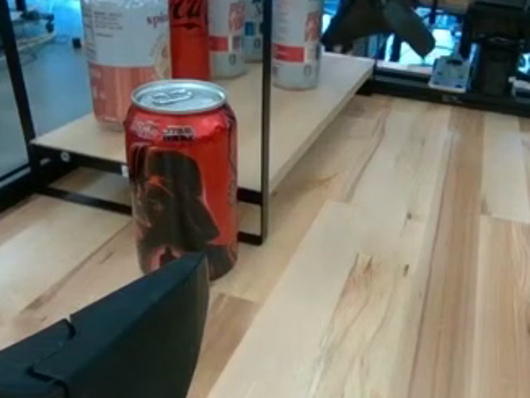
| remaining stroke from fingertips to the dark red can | 18 cm |
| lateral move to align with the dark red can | left by 9 cm |
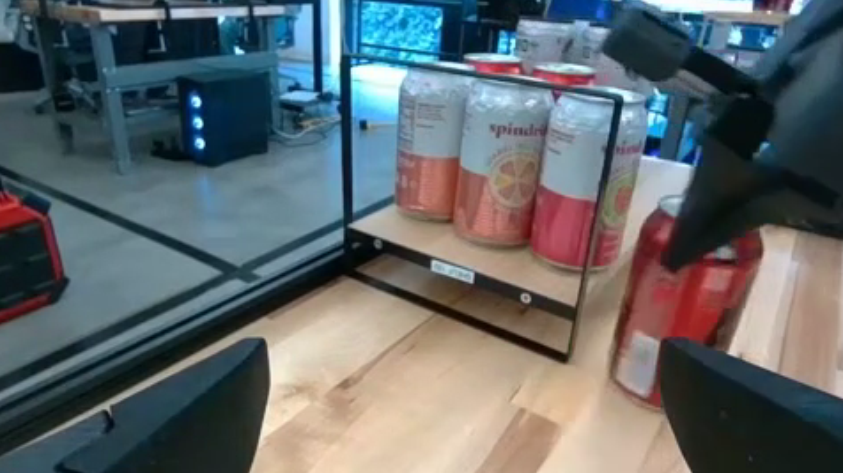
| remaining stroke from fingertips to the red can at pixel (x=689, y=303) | 19 cm |
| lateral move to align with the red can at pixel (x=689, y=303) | right by 14 cm |
